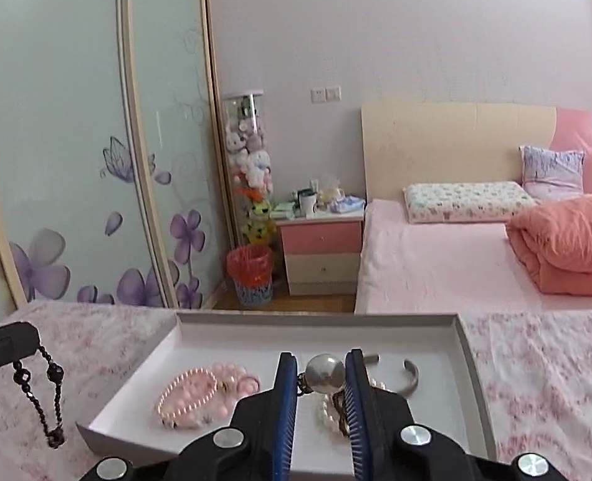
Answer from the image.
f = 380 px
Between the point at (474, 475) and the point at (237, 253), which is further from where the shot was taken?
The point at (237, 253).
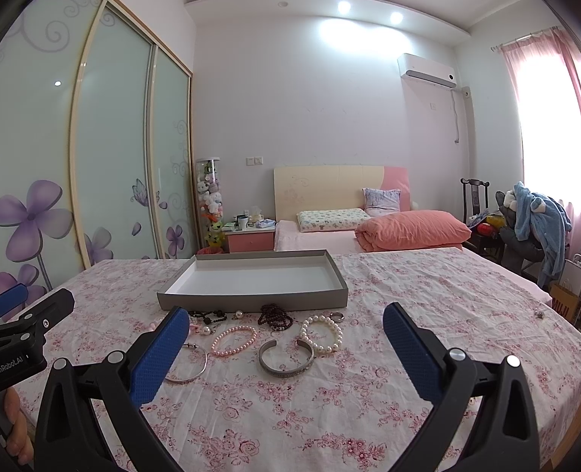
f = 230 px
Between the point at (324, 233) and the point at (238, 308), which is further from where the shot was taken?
The point at (324, 233).
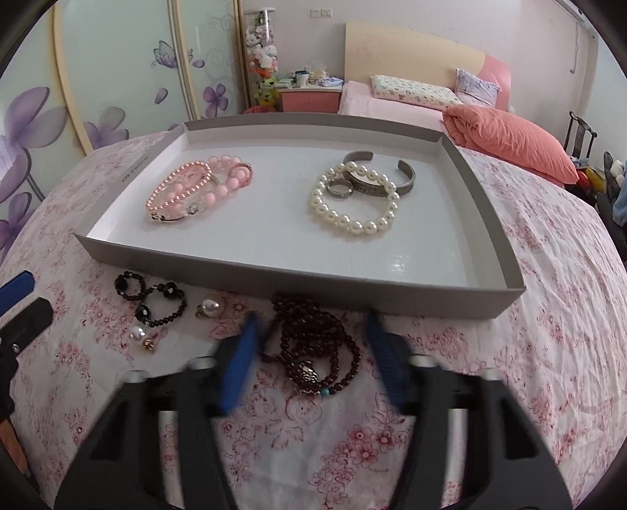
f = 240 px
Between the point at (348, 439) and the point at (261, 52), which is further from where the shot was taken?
The point at (261, 52).
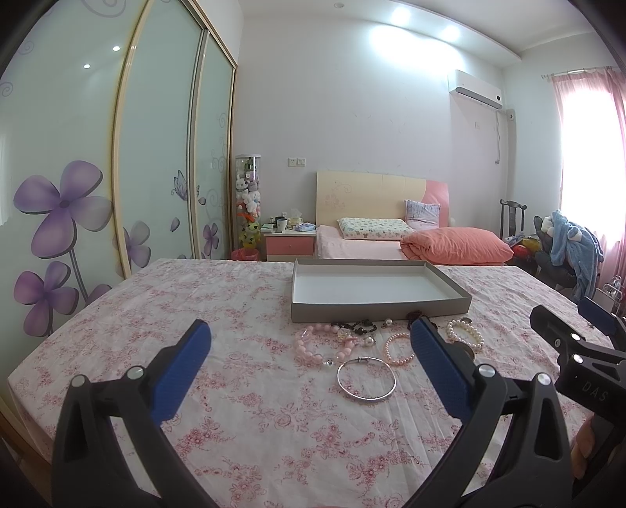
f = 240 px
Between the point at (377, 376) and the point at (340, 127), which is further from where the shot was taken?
The point at (340, 127).
